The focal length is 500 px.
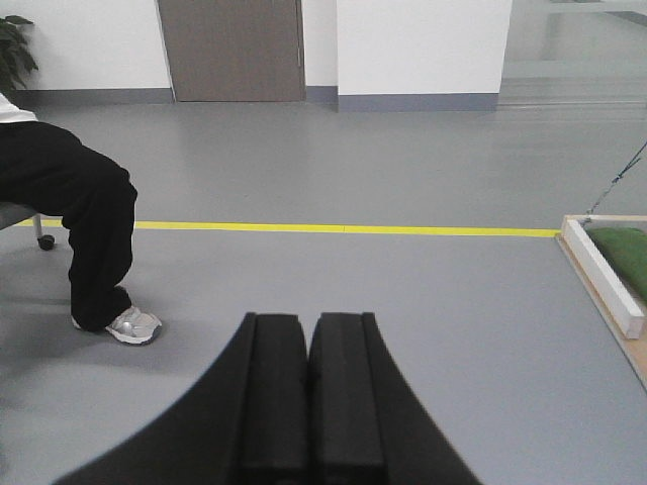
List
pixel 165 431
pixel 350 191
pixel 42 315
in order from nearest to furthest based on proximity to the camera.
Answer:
1. pixel 165 431
2. pixel 42 315
3. pixel 350 191

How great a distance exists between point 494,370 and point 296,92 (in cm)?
248.6

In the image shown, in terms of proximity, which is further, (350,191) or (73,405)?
(350,191)

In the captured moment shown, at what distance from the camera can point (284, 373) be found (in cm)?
10.4

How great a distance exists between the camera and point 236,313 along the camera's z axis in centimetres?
149.2

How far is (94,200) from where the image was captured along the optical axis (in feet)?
3.959

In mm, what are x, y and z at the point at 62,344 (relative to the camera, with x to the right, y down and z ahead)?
(-708, 355, 1424)

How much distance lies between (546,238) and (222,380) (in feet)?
6.114

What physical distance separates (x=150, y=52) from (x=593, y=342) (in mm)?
3083

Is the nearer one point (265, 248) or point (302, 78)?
point (265, 248)

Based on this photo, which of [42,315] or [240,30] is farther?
[240,30]

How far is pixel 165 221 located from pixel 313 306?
82.9 centimetres

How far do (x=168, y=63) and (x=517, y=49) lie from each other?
220.8 centimetres

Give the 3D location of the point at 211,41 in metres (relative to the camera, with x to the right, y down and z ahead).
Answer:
(-0.654, -1.153, 3.269)

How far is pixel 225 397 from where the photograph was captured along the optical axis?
0.305 ft

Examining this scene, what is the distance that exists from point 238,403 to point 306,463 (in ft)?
0.053

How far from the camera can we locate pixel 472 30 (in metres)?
2.808

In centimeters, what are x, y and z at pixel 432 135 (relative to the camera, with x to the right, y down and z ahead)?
(64.0, -44.4, 267.6)

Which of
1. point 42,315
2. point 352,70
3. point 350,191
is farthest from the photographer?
point 352,70

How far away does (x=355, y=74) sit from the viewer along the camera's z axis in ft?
9.871

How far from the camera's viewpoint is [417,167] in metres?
2.344

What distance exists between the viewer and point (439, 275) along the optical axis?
5.280ft

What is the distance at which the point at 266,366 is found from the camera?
0.105 metres
